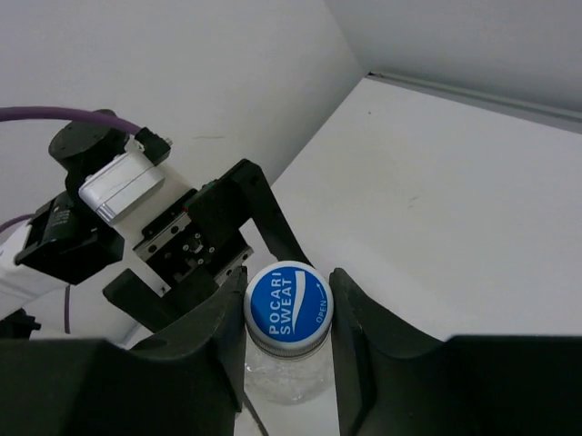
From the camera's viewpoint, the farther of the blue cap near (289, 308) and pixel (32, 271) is pixel (32, 271).
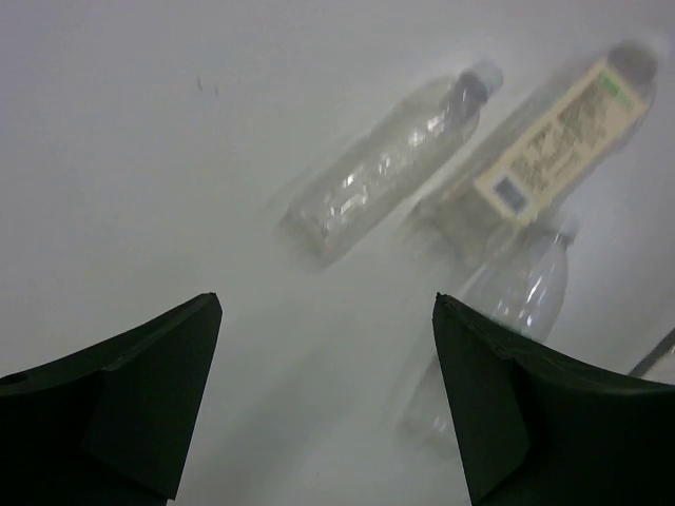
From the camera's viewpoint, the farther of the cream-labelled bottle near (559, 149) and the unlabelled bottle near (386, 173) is the unlabelled bottle.
